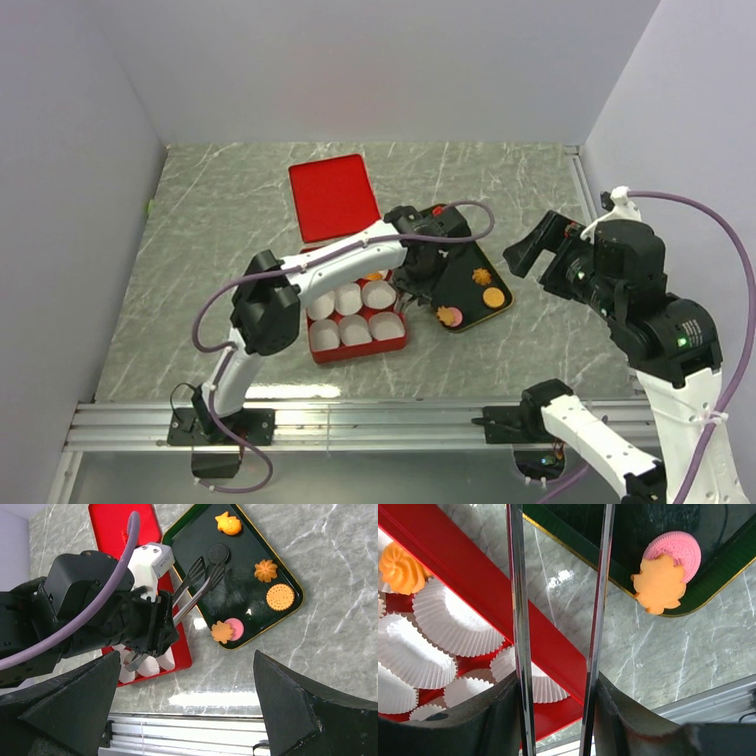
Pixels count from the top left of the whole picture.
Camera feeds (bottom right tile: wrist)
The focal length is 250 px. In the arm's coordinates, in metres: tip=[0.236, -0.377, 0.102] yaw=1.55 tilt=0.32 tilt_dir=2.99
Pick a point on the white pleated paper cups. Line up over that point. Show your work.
White pleated paper cups: at (404, 657)
Going straight down, the gripper lands at: (559, 608)
Gap right in the image: about -0.150 m
Gap up in the image: about -0.045 m
Image right, in the arm's axes = (cos(yaw), sin(yaw)) = (cos(1.55), sin(1.55)) = (0.021, 1.000)
Image up, in the arm's axes = (-sin(yaw), cos(yaw)) = (-1.000, 0.021)
Move = gap right * image right + gap up * image up = -0.150 * (0.021, 1.000) + (-0.045) * (-1.000, 0.021) = (0.042, -0.151) m
Target = tip + move = (0.236, -0.377) + (0.042, -0.151) = (0.278, -0.528) m
Length of the move = sqrt(0.042^2 + (-0.151)^2) = 0.157 m
Already lined up (within 0.02 m)? 0.157 >= 0.02, so no
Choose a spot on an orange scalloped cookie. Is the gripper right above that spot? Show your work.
Orange scalloped cookie: at (659, 584)
Going straight down, the gripper lands at: (559, 608)
Gap right in the image: about 0.072 m
Gap up in the image: about 0.035 m
Image right, in the arm's axes = (cos(yaw), sin(yaw)) = (cos(1.55), sin(1.55)) = (0.021, 1.000)
Image up, in the arm's axes = (-sin(yaw), cos(yaw)) = (-1.000, 0.021)
Move = gap right * image right + gap up * image up = 0.072 * (0.021, 1.000) + 0.035 * (-1.000, 0.021) = (-0.033, 0.073) m
Target = tip + move = (0.236, -0.377) + (-0.033, 0.073) = (0.203, -0.304) m
Length of the move = sqrt((-0.033)^2 + 0.073^2) = 0.080 m
Lined up (within 0.02 m)? 0.080 >= 0.02, so no
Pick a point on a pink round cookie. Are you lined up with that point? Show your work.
Pink round cookie: at (679, 548)
Going straight down, the gripper lands at: (559, 608)
Gap right in the image: about 0.089 m
Gap up in the image: about 0.056 m
Image right, in the arm's axes = (cos(yaw), sin(yaw)) = (cos(1.55), sin(1.55)) = (0.021, 1.000)
Image up, in the arm's axes = (-sin(yaw), cos(yaw)) = (-1.000, 0.021)
Move = gap right * image right + gap up * image up = 0.089 * (0.021, 1.000) + 0.056 * (-1.000, 0.021) = (-0.054, 0.090) m
Target = tip + move = (0.236, -0.377) + (-0.054, 0.090) = (0.182, -0.287) m
Length of the move = sqrt((-0.054)^2 + 0.090^2) = 0.105 m
Lined up (within 0.02 m)? 0.105 >= 0.02, so no
